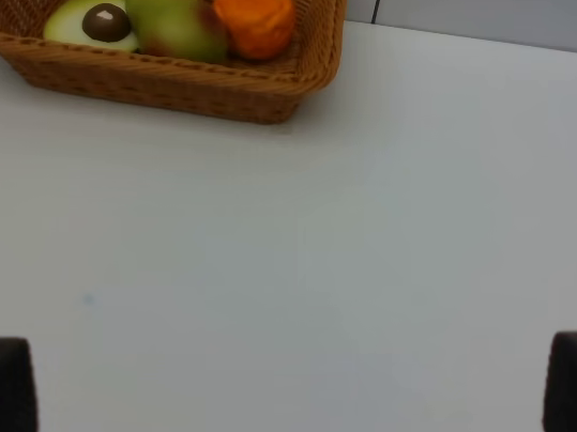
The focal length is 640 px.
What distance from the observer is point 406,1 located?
2.124ft

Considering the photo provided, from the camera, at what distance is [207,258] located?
1.487 feet

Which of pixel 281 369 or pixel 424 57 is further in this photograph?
pixel 424 57

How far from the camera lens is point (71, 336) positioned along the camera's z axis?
0.403 meters

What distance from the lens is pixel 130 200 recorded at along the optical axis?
1.576ft

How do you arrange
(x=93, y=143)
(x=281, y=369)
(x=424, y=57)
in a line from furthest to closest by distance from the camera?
(x=424, y=57) > (x=93, y=143) > (x=281, y=369)

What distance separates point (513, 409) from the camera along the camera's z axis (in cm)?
40.3

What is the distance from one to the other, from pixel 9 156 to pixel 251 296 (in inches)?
8.84

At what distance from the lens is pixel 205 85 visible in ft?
1.602

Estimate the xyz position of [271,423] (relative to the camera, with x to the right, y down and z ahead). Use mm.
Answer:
(-10, 121, 380)

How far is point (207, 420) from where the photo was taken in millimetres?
377

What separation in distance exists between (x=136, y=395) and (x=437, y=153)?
31.5 centimetres

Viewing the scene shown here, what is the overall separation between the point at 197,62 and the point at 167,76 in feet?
0.082

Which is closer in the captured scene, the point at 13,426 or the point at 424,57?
the point at 13,426

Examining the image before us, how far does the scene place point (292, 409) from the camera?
0.387 meters

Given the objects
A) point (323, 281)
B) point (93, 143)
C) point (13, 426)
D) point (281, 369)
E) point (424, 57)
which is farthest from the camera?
point (424, 57)

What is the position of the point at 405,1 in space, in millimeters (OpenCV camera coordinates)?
(116, -214, 647)

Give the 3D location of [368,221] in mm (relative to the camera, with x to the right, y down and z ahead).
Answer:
(61, 4, 491)

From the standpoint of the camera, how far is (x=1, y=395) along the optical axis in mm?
104

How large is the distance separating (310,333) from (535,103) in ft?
1.109

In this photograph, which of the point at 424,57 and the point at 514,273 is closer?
the point at 514,273

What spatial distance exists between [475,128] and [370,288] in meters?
0.209

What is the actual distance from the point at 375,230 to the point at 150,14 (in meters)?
0.247
